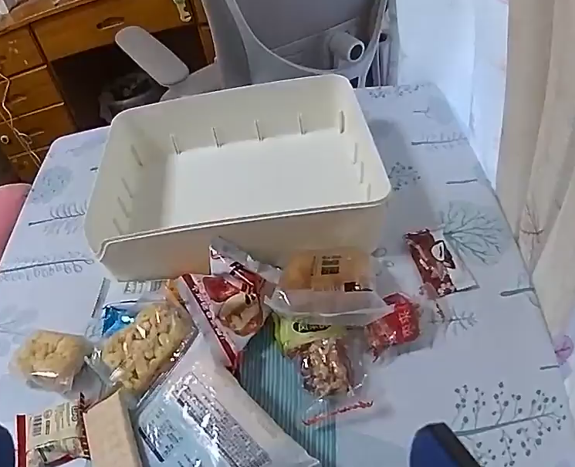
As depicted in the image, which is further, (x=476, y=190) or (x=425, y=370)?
(x=476, y=190)

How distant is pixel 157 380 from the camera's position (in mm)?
394

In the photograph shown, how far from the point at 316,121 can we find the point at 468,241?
0.857ft

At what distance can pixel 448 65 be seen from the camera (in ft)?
2.170

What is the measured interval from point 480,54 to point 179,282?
0.423 m

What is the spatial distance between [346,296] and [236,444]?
0.147 m

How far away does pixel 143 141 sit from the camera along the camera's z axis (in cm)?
63.2

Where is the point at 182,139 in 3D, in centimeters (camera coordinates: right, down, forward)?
(-14.2, -13.3, 63.9)

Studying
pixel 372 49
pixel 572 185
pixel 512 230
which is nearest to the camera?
pixel 572 185

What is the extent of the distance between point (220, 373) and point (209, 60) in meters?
1.228

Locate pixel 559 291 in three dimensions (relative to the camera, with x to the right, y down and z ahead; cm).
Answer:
(25.6, 4.6, 38.8)

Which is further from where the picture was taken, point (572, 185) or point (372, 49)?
point (372, 49)

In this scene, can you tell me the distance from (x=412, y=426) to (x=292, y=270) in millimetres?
172

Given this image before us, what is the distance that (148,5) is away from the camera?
47.76 inches

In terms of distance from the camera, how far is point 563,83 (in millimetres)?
321

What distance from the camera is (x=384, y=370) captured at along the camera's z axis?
0.410 meters

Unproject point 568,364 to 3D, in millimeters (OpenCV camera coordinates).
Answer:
(270, 112, 377)

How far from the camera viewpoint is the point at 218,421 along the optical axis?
1.114ft

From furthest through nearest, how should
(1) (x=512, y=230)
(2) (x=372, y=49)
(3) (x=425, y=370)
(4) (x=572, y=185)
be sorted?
(2) (x=372, y=49)
(1) (x=512, y=230)
(3) (x=425, y=370)
(4) (x=572, y=185)

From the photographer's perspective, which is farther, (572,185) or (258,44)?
(258,44)

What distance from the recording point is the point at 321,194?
56.7 cm

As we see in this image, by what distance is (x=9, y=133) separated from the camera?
4.782ft

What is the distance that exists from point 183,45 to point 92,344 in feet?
3.889
